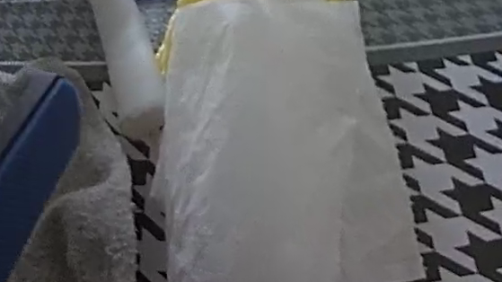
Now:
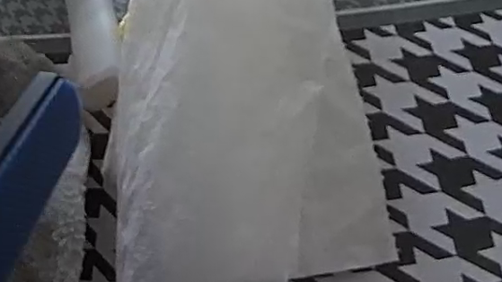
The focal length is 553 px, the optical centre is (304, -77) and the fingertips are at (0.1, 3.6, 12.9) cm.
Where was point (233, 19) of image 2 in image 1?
[274, 55]
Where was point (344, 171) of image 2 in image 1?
[377, 195]
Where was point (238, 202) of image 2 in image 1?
[285, 225]
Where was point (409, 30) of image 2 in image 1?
[430, 66]
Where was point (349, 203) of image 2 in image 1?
[383, 225]
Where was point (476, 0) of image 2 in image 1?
[490, 39]
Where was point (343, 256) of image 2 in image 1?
[378, 272]
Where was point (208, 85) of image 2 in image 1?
[255, 118]
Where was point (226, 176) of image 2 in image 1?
[274, 202]
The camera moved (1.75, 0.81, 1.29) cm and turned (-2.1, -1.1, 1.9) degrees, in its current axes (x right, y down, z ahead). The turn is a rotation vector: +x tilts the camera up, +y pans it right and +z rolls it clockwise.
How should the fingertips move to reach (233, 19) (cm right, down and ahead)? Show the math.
Same point in image 1: (274, 55)
Lens distortion: small
Corrected for the turn = (274, 55) rotated by (2.1, 1.1, -1.9) degrees = (289, 34)
Shift in x = 289 - 233 = 56 px
Pixels from centre = 289 - 304 = -15 px
Depth = (focal length * move right - pixels from centre * move ahead) / shift = (553 * 1.75 - (-15) * 1.29) / 56 = (967.75 - (-19.35)) / 56 = 987.1 / 56 = 17.6 cm
Right of the camera = (x - centre x) * depth / focal length = (233 - 304) * 17.6 / 553 = -2.3 cm
Down from the camera = (y - centre y) * depth / focal length = (19 - (-77)) * 17.6 / 553 = 3.1 cm
From the fingertips = (right, down, depth) - fingertips = (-2.3, 3.1, 17.6) - (0.1, 3.6, 12.9) = (-2.4, -0.5, 4.7) cm
Would the fingertips close on that exact spot? no
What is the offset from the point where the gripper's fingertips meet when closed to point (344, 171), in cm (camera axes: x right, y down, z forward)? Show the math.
Same point in image 1: (377, 195)
Lens distortion: too large to triangulate
Estimated depth: about 14.9 cm
Right of the camera: about 1.2 cm
Down from the camera: about 7.2 cm
From the fingertips = (right, down, depth) - fingertips = (1.2, 7.2, 14.9) - (0.1, 3.6, 12.9) = (1.1, 3.6, 2.0) cm
Would the fingertips close on that exact spot? no
